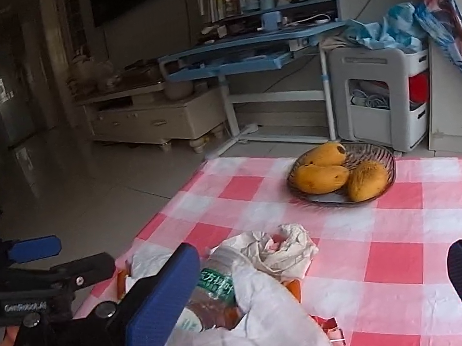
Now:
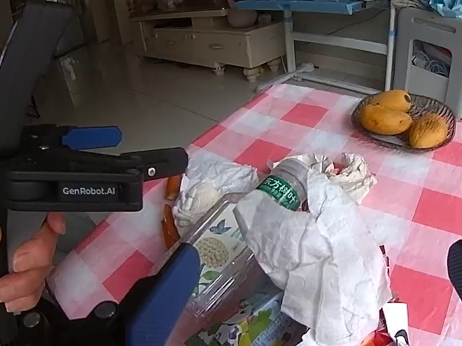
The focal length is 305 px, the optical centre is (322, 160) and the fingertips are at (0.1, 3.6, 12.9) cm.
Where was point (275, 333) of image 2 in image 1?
out of view
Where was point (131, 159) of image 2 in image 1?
[57, 273]
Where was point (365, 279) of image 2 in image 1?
out of view
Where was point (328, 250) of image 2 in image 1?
out of view
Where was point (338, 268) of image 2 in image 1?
out of view
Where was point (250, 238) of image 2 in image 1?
out of view
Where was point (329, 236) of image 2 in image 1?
[264, 330]
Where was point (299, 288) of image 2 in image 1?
out of view
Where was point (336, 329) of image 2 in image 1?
out of view
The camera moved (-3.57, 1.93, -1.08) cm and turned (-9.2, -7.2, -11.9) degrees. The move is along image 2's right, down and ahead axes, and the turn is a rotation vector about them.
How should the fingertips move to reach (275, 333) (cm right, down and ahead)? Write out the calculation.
Match in image 1: out of view, so can't triangulate
Depth ≈ 17.5 cm
Right of the camera ≈ -3.1 cm
Down from the camera ≈ 11.4 cm
From the fingertips = (right, down, depth) - fingertips = (-3.1, 11.4, 17.5) - (0.1, 3.6, 12.9) = (-3.2, 7.8, 4.6) cm
Would the fingertips close on that exact spot? no
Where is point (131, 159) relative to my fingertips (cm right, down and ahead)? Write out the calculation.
Match in image 1: (57, 273)
Lens distortion: too large to triangulate
Depth ≈ 13.6 cm
Right of the camera ≈ -9.9 cm
Down from the camera ≈ 0.0 cm
From the fingertips = (right, down, depth) - fingertips = (-9.9, 0.0, 13.6) - (0.1, 3.6, 12.9) = (-10.0, -3.6, 0.7) cm
Would the fingertips close on that exact spot? no
